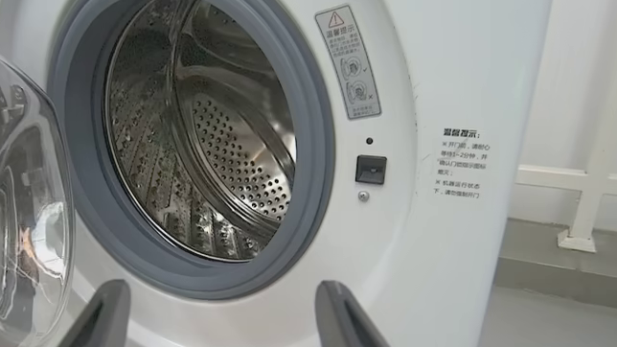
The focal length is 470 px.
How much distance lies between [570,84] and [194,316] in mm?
915

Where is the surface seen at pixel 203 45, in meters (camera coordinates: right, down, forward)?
(-0.156, -0.189, 0.689)

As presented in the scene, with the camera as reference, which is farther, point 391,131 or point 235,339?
point 235,339

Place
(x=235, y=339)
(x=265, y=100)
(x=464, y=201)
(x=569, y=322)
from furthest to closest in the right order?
(x=569, y=322), (x=265, y=100), (x=235, y=339), (x=464, y=201)

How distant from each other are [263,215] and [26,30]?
0.443m

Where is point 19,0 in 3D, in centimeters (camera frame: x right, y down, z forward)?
(-28.8, -17.7, 43.4)

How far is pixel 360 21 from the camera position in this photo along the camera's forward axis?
0.342 meters

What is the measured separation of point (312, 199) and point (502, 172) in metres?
0.135

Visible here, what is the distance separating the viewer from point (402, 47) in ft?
1.065

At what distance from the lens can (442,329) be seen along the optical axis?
369 mm

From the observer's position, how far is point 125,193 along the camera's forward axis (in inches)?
21.60

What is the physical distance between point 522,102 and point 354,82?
106 millimetres

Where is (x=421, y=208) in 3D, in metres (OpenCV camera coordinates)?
(0.075, 0.025, 0.350)

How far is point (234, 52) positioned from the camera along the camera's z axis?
0.693 metres

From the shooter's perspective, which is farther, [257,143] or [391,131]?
[257,143]

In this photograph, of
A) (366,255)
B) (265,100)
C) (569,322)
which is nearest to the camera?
(366,255)

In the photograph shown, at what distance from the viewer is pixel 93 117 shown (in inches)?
19.92

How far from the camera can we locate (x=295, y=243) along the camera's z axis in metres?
0.411

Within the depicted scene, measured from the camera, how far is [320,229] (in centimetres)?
40.4

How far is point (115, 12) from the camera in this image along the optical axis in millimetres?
429

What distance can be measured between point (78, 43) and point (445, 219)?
1.180 feet

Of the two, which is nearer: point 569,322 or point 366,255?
point 366,255

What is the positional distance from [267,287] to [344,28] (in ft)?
0.777
